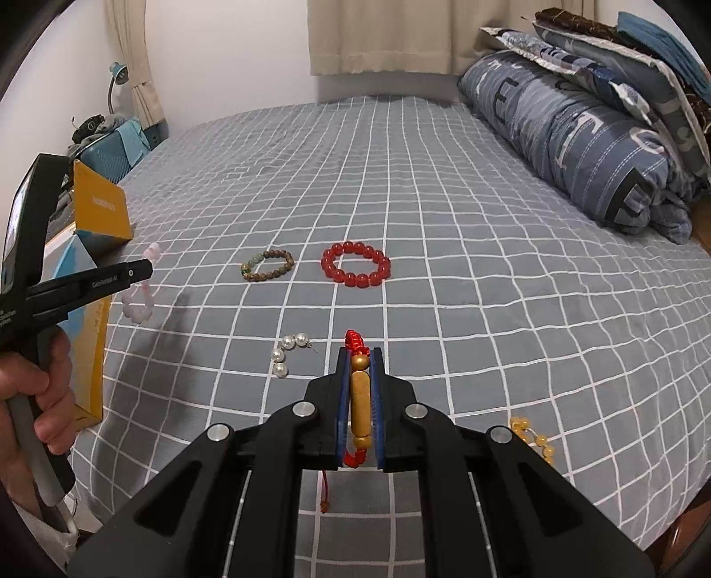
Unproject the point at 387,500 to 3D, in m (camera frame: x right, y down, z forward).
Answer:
(0.016, 0.140, 0.141)

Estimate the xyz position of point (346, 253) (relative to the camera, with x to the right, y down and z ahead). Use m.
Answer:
(-0.019, -0.042, 0.323)

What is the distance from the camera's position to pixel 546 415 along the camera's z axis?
170mm

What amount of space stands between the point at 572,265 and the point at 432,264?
0.192m

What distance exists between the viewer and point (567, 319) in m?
0.228

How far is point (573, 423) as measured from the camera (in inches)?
6.22

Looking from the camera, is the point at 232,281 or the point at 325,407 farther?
the point at 232,281

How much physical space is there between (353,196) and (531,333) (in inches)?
13.52

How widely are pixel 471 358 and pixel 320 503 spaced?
167mm

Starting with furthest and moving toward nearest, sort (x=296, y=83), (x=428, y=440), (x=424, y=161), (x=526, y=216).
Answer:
1. (x=296, y=83)
2. (x=424, y=161)
3. (x=526, y=216)
4. (x=428, y=440)

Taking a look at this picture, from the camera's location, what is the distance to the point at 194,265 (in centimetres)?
32.6

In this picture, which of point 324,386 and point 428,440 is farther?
point 324,386

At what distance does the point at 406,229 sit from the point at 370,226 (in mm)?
48

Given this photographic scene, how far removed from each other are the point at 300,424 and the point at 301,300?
0.210m

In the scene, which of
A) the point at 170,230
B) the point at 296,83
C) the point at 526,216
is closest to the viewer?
the point at 526,216

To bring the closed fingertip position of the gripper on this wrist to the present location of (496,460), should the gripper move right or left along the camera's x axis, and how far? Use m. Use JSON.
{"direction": "right", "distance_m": 0.031}

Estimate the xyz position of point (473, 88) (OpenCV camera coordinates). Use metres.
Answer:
(0.388, -0.705, 0.709)

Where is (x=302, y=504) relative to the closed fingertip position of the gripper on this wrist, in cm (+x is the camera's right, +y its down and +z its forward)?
(-4.1, 10.7, 0.9)

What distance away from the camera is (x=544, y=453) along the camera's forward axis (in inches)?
5.86

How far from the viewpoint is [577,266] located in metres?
0.271

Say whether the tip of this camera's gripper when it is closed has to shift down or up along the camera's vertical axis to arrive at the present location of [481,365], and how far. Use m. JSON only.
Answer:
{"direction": "down", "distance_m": 0.028}

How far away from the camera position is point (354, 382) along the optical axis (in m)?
0.101

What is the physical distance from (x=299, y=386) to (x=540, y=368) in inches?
8.27

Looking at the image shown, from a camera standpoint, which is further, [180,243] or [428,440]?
[180,243]

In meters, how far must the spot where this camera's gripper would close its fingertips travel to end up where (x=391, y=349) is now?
0.104

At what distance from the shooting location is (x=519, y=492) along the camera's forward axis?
0.130 ft

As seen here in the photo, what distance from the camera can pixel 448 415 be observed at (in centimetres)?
18.5
